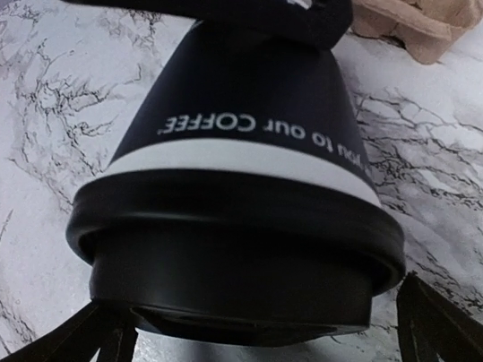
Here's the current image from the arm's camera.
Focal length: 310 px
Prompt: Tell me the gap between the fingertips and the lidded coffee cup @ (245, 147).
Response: 6.3 centimeters

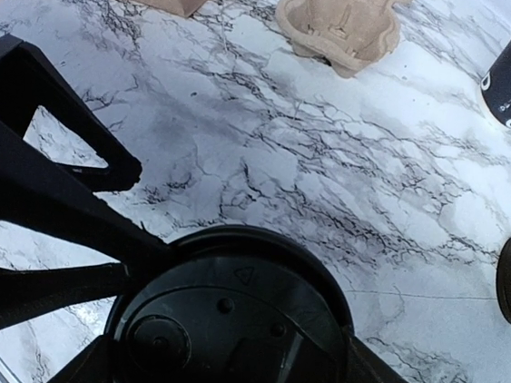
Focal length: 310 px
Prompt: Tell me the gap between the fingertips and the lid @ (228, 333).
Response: 1.6 centimeters

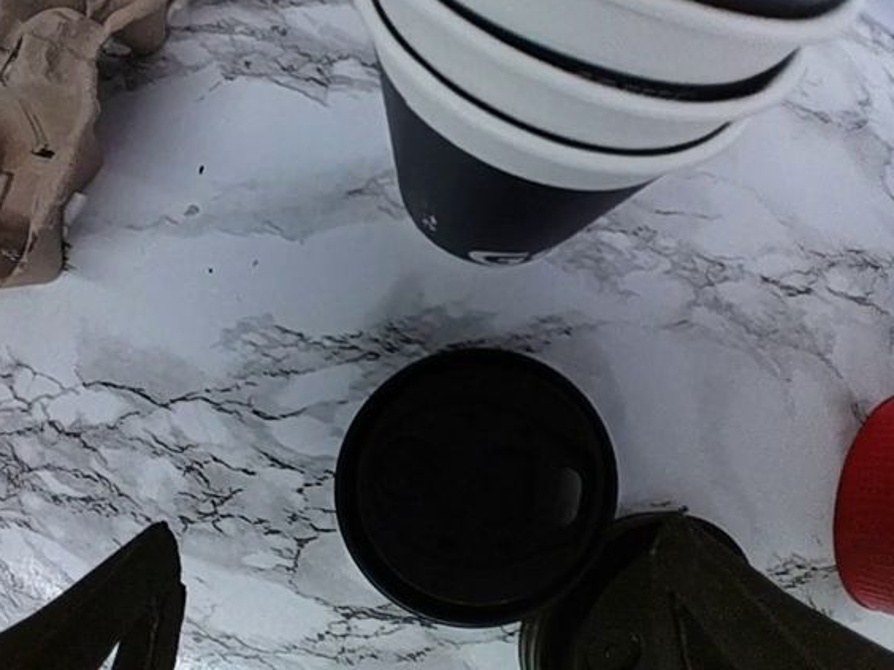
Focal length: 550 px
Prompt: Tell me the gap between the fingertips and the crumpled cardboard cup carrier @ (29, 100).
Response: 20.7 centimeters

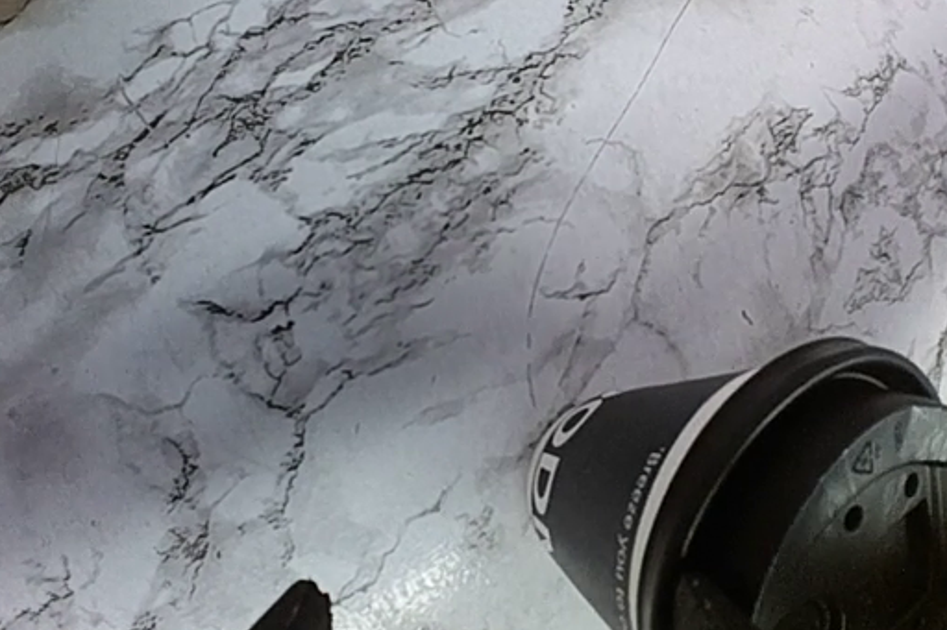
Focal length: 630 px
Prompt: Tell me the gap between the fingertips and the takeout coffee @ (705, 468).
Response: 4.1 centimeters

